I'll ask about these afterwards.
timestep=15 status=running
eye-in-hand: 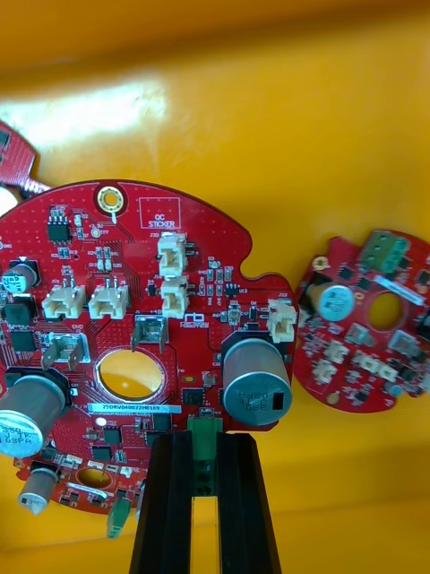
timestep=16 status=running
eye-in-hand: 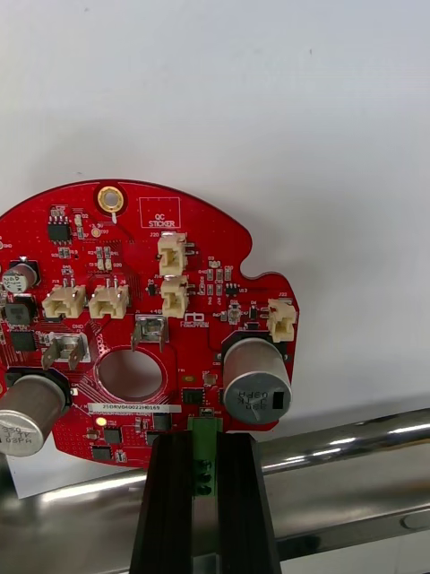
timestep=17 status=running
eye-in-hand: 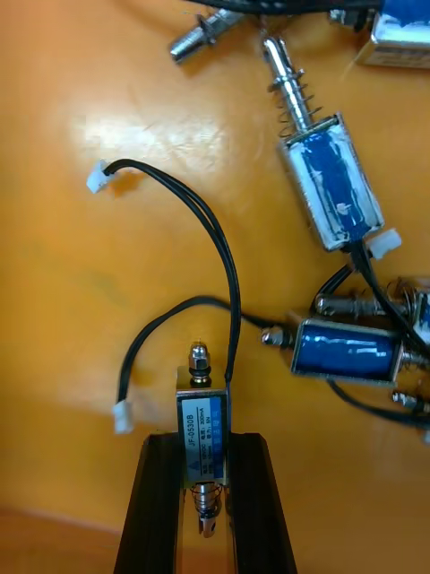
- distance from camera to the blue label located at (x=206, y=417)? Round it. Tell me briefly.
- Depth: 4 inches.
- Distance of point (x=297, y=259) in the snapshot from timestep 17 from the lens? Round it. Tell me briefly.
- Close to 4 inches.
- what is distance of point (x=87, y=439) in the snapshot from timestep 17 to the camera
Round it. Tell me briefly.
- Close to 5 inches.
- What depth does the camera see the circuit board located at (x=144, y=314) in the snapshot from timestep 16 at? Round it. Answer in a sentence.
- Its depth is about 4 inches.
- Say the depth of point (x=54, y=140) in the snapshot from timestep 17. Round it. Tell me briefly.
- Depth: 4 inches.
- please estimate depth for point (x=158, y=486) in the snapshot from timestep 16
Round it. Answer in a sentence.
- That's 3 inches.
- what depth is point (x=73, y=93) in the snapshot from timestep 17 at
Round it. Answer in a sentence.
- It's 4 inches away.
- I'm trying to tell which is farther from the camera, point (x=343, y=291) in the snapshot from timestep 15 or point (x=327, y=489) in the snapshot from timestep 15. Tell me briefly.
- Point (x=327, y=489) in the snapshot from timestep 15, I'd say.
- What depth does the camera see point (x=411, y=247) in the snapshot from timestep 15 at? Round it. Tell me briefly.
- About 6 inches.
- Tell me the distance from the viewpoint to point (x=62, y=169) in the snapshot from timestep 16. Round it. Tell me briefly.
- Close to 4 inches.
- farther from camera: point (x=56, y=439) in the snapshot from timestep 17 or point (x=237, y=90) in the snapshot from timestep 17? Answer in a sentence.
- Point (x=56, y=439) in the snapshot from timestep 17 lies farther out.
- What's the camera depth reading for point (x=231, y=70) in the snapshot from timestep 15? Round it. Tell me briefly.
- About 5 inches.
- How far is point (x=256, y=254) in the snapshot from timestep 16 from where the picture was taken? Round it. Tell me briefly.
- Estimated at 4 inches.
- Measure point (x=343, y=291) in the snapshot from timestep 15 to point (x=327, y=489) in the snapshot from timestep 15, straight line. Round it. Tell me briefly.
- ~6 inches
